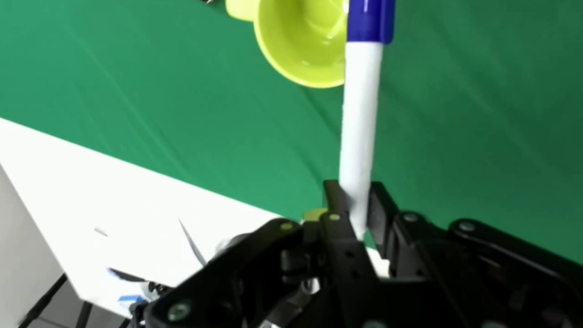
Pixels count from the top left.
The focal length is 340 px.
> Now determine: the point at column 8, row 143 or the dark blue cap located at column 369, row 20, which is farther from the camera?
The point at column 8, row 143
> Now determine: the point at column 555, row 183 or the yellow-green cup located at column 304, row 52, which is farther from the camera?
The point at column 555, row 183
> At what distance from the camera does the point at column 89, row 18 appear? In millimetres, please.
380 millimetres
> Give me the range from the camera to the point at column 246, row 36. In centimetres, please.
33.8 centimetres
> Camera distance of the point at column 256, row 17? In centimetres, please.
23.8 centimetres
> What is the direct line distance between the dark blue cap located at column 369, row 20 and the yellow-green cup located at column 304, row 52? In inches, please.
6.5 inches
